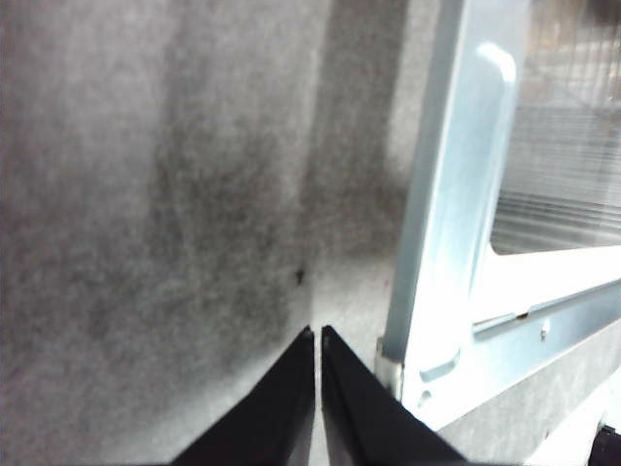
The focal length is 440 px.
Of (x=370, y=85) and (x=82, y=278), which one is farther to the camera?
(x=370, y=85)

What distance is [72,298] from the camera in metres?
0.09

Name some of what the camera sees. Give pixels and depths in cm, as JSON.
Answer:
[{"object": "door", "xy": [448, 192], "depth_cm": 9.4}]

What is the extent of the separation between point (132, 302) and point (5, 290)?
23 millimetres

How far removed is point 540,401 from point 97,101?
0.34 metres

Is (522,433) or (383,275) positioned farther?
(522,433)

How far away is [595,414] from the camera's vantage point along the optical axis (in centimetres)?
46.3

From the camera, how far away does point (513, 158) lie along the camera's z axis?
0.21 meters

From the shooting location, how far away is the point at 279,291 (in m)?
0.12

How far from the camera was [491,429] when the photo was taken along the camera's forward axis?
0.862 ft

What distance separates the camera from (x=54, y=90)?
0.08 m

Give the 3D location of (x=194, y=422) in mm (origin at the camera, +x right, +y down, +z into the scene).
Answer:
(-29, 48, 114)

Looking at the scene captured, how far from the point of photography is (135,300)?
97 millimetres

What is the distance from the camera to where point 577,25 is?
0.749ft

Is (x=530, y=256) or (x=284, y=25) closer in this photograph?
(x=284, y=25)

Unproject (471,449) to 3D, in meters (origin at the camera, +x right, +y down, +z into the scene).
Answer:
(0.089, 0.120, 0.247)

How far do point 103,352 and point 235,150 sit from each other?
0.172 feet

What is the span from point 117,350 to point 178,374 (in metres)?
0.02
